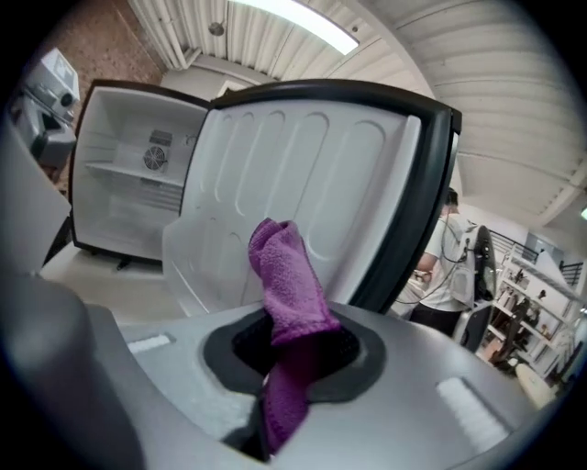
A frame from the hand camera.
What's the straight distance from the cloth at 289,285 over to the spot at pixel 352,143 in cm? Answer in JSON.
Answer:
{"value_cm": 13.1}
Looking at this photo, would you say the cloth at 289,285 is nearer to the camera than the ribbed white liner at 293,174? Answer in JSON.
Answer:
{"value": true}
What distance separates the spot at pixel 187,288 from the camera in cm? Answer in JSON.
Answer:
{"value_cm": 23.0}
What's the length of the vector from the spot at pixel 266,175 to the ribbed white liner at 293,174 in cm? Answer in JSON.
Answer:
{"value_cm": 3.7}
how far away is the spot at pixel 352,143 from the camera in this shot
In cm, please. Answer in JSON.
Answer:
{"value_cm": 11.0}
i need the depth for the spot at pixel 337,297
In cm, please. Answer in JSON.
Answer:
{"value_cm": 11.8}
